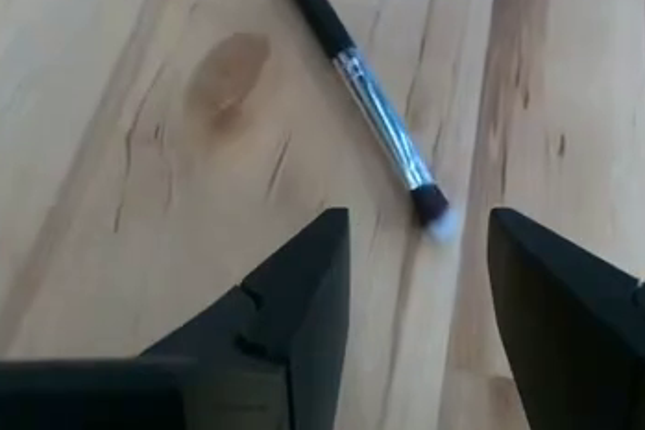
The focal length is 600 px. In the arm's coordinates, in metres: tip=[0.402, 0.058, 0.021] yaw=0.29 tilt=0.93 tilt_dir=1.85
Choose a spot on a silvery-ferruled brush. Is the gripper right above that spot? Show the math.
Silvery-ferruled brush: pixel (431, 207)
Spot straight below the gripper: (416, 279)
Error right in the image: about 0.004 m
Error up in the image: about 0.017 m
Image right, in the arm's axes = (cos(yaw), sin(yaw)) = (cos(0.29), sin(0.29)) = (0.958, 0.286)
Image up, in the arm's axes = (-sin(yaw), cos(yaw)) = (-0.286, 0.958)
Move = error right * image right + error up * image up = 0.004 * (0.958, 0.286) + 0.017 * (-0.286, 0.958) = (-0.001, 0.017) m
Target = tip + move = (0.402, 0.058) + (-0.001, 0.017) = (0.401, 0.075) m
Distance to move = sqrt((-0.001)^2 + 0.017^2) = 0.017 m
Lined up (within 0.02 m)? 0.017 < 0.02, so yes
